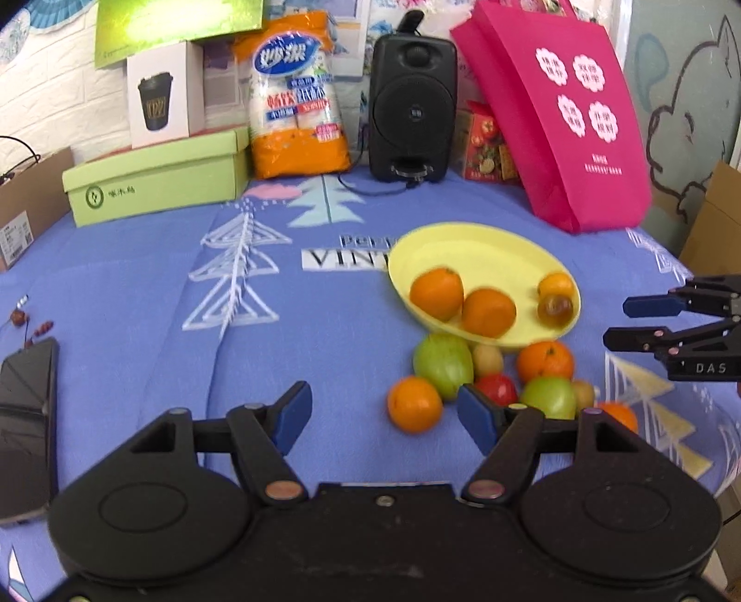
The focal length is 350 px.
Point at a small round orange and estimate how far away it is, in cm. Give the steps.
Position in the image: (436, 291)
Edges: (417, 276), (461, 305)
Size in the image = √((461 - 417)² + (305 - 276)²) = 53 px
Real size ≈ 4.0 cm
Distance = focal length × real size / size in the image = 350 × 4.0 / 53 = 26.4 cm
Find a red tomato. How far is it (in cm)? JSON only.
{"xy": [498, 387], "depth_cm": 19.6}
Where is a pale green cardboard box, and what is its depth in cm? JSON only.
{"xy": [204, 168], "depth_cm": 37.9}
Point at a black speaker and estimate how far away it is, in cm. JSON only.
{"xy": [412, 95], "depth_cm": 41.8}
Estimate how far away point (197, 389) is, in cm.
19.4
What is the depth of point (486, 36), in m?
0.404
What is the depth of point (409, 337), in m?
0.258
